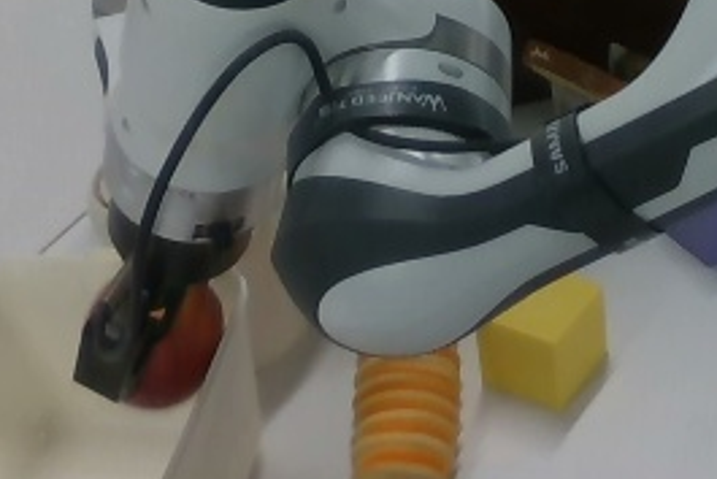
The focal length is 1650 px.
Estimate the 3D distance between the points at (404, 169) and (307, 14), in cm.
7.5
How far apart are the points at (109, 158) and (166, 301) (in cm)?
12.6
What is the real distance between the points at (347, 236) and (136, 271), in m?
0.216
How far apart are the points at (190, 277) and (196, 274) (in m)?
0.003
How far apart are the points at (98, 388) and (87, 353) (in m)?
0.031
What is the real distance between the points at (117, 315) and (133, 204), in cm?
8.9
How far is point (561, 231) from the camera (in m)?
0.647
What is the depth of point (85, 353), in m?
0.840
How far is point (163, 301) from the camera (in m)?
0.862
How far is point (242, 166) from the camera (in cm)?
74.9
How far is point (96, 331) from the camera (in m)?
0.828
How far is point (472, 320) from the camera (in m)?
0.678
